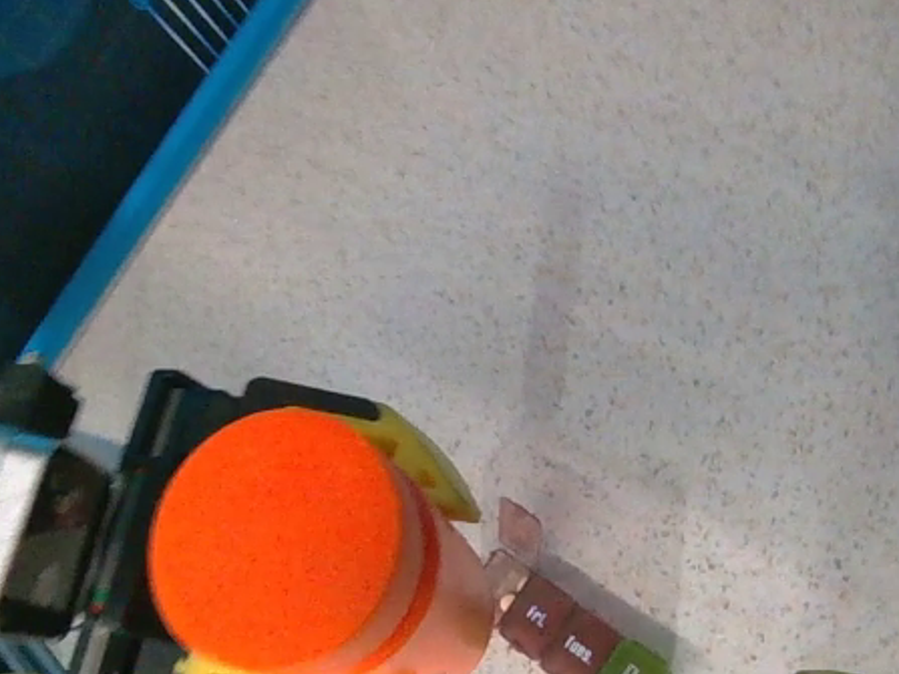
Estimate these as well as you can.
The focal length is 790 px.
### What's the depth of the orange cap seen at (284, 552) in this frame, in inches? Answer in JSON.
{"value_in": 5.7}

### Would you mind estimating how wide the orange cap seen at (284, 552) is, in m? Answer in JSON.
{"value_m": 0.051}

